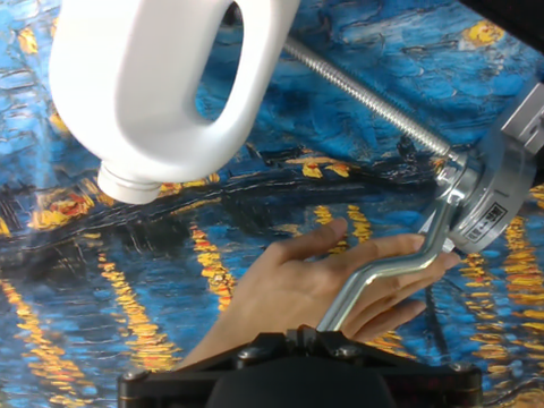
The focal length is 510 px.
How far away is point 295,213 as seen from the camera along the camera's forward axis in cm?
43.2

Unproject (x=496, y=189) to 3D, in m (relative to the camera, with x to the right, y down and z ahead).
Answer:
(0.133, -0.008, 0.295)

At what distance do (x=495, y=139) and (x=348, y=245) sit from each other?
0.153 meters

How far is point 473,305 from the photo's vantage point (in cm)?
42.3

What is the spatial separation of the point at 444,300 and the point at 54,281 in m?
0.391

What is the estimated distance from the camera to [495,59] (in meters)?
0.331

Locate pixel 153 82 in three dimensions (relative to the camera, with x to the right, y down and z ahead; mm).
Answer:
(-66, -69, 294)

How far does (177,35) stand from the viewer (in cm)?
28.6

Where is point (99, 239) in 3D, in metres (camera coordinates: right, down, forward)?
(-0.165, 0.034, 0.508)

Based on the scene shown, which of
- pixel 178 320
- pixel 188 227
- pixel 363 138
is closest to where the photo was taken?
pixel 363 138

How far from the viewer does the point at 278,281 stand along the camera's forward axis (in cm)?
37.2

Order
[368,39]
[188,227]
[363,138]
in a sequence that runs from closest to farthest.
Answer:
[368,39] → [363,138] → [188,227]

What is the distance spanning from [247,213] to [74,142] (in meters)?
0.164

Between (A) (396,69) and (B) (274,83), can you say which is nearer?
(A) (396,69)

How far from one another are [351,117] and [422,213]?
0.313 ft

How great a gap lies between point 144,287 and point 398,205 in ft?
0.881

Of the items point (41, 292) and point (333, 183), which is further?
point (41, 292)

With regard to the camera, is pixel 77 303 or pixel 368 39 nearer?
pixel 368 39

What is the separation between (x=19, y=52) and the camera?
0.438 m

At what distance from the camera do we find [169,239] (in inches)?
19.07

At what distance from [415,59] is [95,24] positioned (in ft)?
0.667

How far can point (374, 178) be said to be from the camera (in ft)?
1.296

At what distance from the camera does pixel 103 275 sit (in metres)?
0.529
